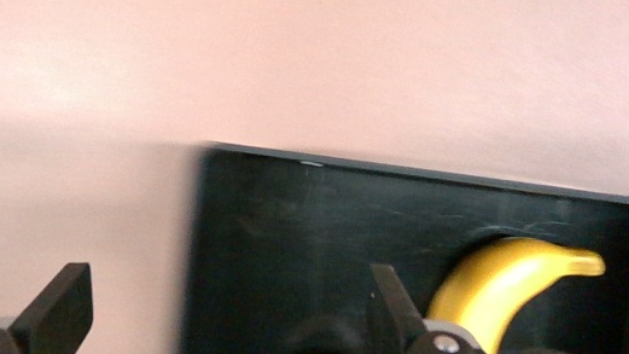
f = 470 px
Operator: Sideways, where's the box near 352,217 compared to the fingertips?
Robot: Right: 7.9 cm.
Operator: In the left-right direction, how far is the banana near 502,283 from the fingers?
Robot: Right: 16.9 cm.
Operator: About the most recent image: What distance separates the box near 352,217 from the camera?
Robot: 34.5 cm.
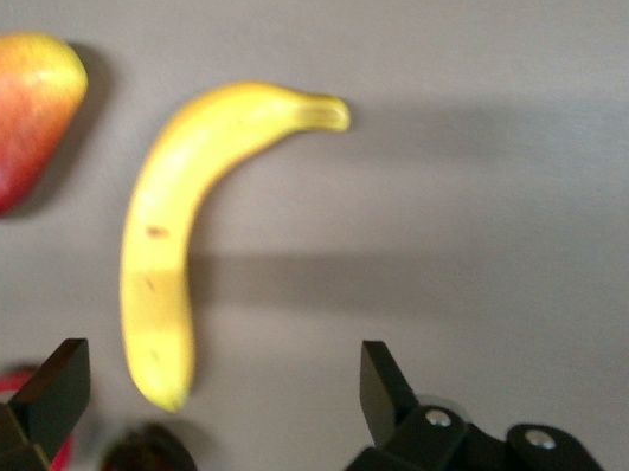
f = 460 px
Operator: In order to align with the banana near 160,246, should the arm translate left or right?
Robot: Left.
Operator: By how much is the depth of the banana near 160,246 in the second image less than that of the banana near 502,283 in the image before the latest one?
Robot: 7.5 cm.
